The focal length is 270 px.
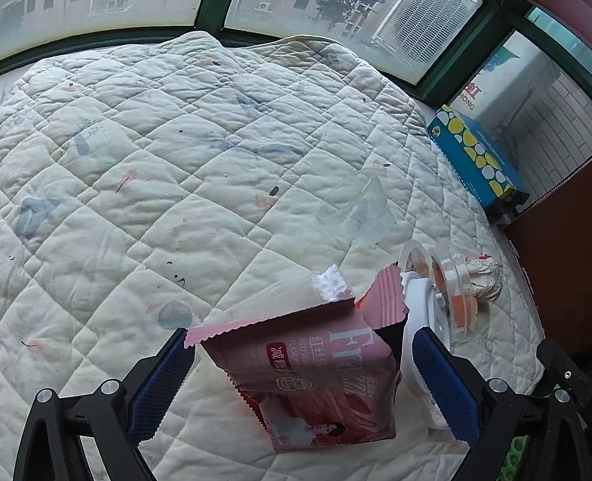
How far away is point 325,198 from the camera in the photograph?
0.269 m

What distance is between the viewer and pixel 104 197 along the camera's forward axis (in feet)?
0.592

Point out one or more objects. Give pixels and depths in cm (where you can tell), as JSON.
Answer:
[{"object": "quilted mat", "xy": [135, 166], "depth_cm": 20.6}, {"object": "clear plastic cup", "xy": [359, 210]}, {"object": "pink snack wrapper", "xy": [302, 377], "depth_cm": 9.3}]

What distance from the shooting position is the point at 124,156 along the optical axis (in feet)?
0.676

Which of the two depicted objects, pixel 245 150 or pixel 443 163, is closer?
pixel 245 150

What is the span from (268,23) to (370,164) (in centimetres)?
39.9

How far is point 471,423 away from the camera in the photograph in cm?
5.3

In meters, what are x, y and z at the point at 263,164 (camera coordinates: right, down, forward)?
(-0.032, -0.076, 0.261)

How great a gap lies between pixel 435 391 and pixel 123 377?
0.171 metres

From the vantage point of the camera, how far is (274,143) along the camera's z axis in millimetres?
284

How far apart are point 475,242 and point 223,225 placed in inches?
14.15

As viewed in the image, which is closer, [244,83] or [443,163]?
[244,83]

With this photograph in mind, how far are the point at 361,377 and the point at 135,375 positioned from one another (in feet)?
0.261

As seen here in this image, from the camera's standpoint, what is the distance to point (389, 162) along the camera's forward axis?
353 mm

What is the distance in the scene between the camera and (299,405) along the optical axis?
0.371 ft

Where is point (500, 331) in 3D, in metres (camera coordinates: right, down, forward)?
(0.278, 0.119, 0.272)

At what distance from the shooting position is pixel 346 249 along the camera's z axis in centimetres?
24.4

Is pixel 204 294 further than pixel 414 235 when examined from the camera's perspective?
No
